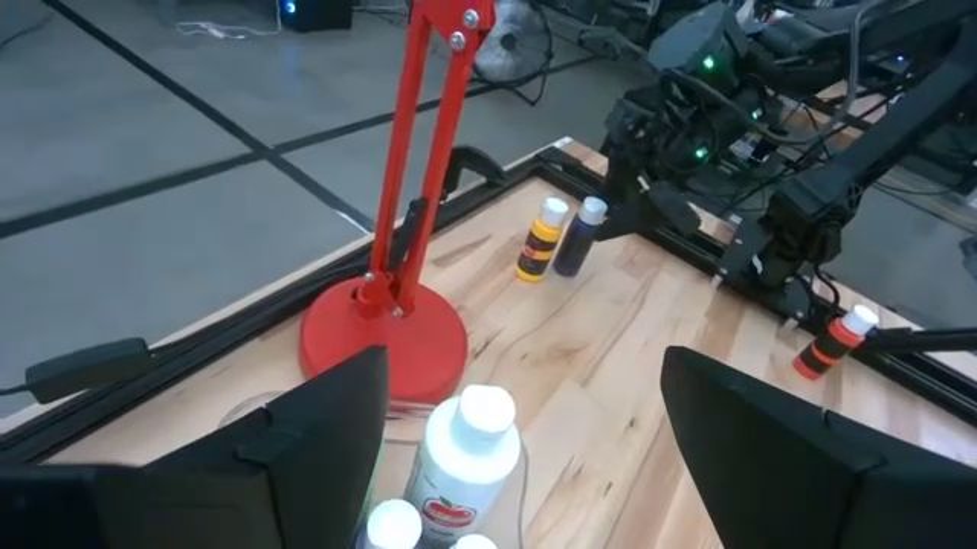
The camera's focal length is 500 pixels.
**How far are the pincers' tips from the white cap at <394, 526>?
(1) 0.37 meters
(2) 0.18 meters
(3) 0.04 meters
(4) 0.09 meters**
(2) 0.18 meters

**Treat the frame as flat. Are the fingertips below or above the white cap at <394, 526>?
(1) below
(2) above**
(2) above

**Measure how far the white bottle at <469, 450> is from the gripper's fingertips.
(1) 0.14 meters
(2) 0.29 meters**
(1) 0.14 meters

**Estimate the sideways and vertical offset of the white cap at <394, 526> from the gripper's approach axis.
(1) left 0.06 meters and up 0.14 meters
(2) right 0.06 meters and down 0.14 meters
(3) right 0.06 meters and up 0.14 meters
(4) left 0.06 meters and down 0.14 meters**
(4) left 0.06 meters and down 0.14 meters

